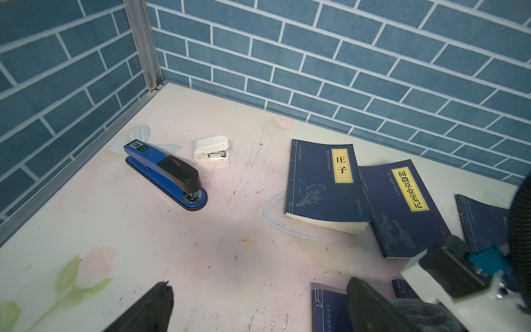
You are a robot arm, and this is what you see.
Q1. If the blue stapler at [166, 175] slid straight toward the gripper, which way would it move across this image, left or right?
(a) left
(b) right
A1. b

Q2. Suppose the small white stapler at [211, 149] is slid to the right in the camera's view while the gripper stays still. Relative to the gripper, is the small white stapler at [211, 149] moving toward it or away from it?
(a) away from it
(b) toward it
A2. b

